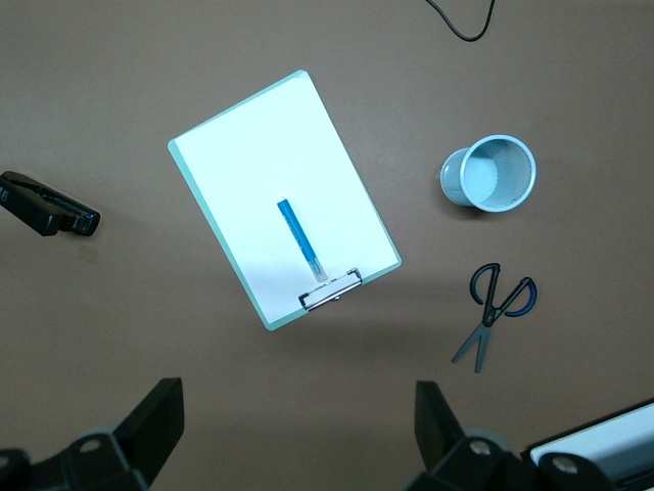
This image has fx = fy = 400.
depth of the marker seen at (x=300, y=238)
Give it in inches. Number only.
22.0
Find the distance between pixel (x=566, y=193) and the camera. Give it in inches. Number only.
21.9
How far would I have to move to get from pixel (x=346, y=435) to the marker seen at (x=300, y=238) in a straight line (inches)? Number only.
12.1
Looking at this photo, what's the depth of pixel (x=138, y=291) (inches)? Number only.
23.0
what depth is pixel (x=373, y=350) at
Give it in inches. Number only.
23.0
